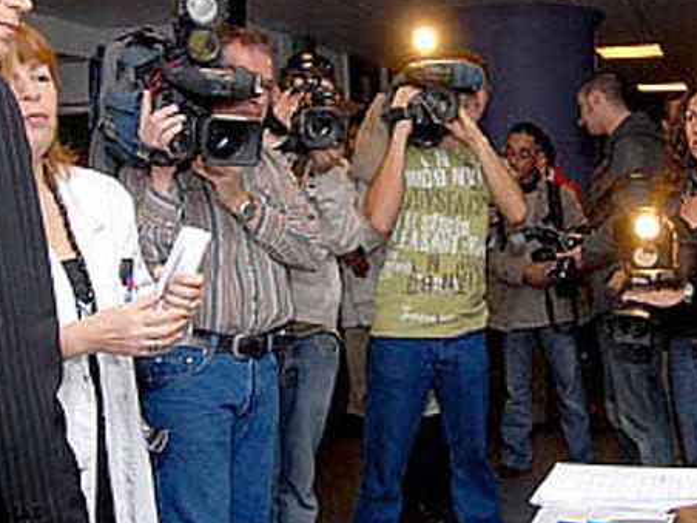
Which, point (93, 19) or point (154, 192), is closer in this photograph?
point (154, 192)

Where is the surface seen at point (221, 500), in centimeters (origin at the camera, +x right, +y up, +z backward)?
(-25, -48, -225)

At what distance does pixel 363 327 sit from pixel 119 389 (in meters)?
2.33

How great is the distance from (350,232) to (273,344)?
1.81 feet

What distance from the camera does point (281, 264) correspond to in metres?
2.54

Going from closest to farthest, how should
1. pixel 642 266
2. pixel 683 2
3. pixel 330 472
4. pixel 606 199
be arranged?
pixel 642 266
pixel 606 199
pixel 330 472
pixel 683 2

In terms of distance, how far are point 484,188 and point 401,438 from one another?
2.36ft

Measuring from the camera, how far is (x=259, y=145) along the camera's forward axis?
7.63 ft

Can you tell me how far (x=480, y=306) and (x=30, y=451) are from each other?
1852 millimetres

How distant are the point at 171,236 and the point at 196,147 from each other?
0.60 ft

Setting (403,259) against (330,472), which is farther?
(330,472)

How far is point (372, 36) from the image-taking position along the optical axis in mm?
7899

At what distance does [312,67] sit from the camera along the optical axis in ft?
9.73

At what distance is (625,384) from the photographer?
3.28 metres

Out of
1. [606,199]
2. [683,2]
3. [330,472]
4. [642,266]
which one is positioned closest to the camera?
[642,266]

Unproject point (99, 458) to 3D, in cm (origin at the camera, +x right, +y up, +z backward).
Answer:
(-39, -31, -183)

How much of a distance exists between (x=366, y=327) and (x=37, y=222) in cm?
282

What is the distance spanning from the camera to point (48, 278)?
4.57 feet

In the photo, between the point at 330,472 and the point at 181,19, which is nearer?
the point at 181,19

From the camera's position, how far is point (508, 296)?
4107mm

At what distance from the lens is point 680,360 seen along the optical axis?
2.68m

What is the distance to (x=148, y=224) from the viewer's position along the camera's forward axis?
2.25m

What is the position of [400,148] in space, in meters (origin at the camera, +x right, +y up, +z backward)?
(0.13, 0.29, -2.88)
